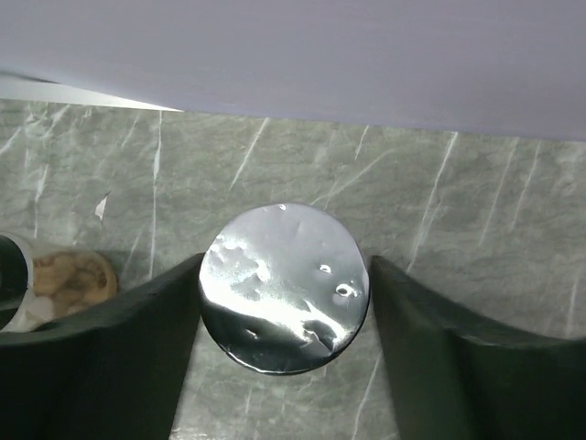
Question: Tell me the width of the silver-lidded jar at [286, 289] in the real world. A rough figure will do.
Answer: 5 cm

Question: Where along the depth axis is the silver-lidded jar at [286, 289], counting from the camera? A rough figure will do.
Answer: 12 cm

